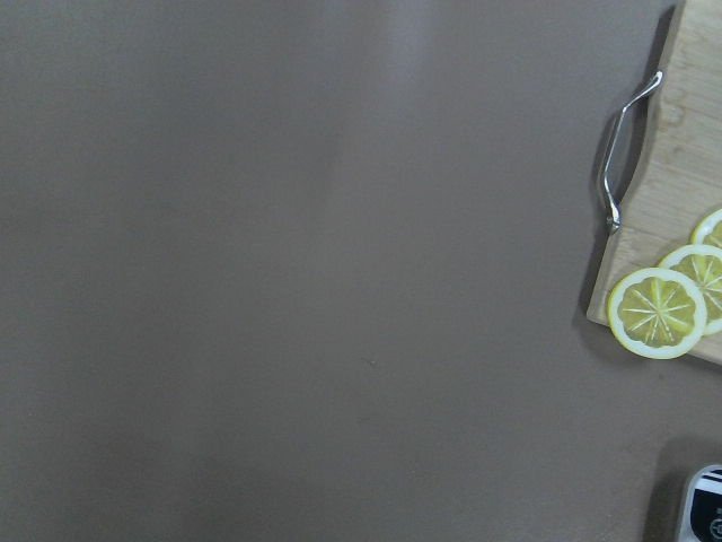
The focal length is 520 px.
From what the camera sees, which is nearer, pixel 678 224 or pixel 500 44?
pixel 678 224

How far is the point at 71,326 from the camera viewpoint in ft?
1.167

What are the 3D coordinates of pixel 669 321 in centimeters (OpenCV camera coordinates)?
(19.6, 3.0, 33.4)

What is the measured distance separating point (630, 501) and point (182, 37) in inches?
17.37

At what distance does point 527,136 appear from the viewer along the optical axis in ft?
1.200

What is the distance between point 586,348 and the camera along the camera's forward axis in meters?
0.354

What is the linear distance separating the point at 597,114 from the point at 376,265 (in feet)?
0.618

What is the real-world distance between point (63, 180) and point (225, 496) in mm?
243

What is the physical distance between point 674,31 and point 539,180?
14.0 cm

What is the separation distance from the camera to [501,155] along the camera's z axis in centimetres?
36.5

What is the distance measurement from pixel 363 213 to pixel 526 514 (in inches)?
8.94

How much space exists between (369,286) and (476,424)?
0.116 metres

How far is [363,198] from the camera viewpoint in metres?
0.362

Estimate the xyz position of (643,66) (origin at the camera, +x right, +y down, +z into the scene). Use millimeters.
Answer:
(200, -147, 370)

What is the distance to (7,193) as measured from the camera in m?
0.363

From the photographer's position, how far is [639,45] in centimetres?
37.2

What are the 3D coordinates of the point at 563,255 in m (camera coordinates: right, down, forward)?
(0.138, -0.013, 0.359)

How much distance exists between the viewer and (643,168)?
0.353m

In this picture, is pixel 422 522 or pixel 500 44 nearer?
pixel 422 522

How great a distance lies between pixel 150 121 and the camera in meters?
0.367
